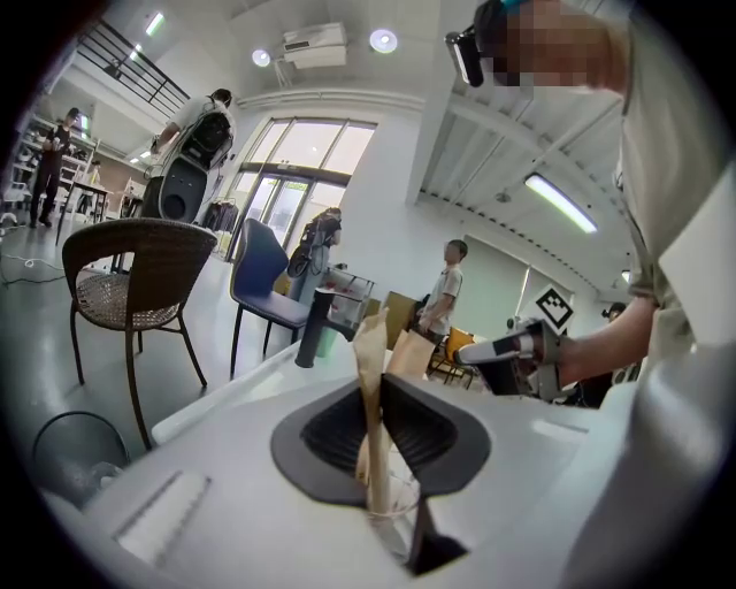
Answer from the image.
> Is the spot at (519, 186) in excess of 4 feet from the lens? Write 1 for yes and 0 for no.
1
> Is the spot at (443, 250) in excess of 4 feet from the lens? Write 1 for yes and 0 for no.
1
> Is the spot at (284, 282) in excess of 10 feet from the lens? Write 1 for yes and 0 for no.
0
> Is the spot at (518, 175) in excess of 3 feet from the lens? Write 1 for yes and 0 for no.
1
> Is the spot at (355, 306) in excess of 4.8 feet from the lens? Write 1 for yes and 0 for no.
1
